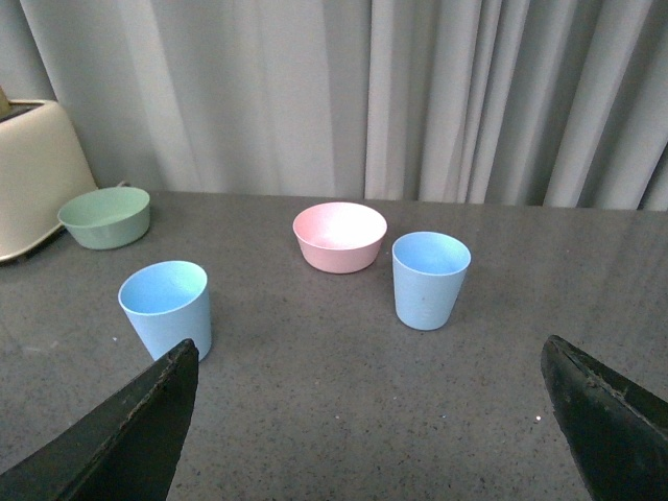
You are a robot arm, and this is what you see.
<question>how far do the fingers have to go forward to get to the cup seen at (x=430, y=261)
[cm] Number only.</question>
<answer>32.0</answer>
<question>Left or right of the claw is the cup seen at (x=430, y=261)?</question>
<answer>right</answer>
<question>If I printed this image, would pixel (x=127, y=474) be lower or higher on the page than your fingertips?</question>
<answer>lower</answer>
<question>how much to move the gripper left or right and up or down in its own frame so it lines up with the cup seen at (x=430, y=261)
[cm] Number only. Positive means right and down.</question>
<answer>9.7, 16.7</answer>
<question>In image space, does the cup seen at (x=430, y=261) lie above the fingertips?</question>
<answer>yes</answer>
